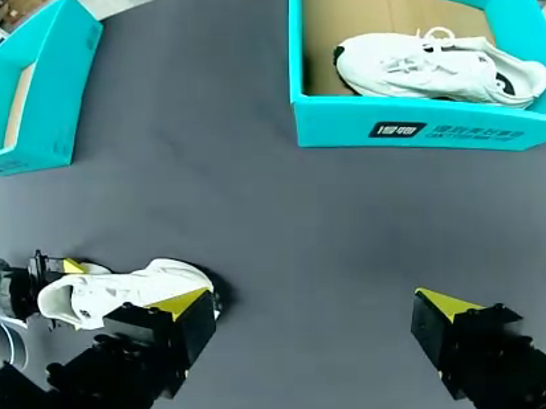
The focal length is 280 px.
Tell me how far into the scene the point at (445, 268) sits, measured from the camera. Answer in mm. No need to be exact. 320
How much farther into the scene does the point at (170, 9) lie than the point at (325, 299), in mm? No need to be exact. 59
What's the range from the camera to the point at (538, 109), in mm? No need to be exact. 250
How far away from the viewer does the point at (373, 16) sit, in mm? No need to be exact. 343
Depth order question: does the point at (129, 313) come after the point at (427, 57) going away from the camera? No.
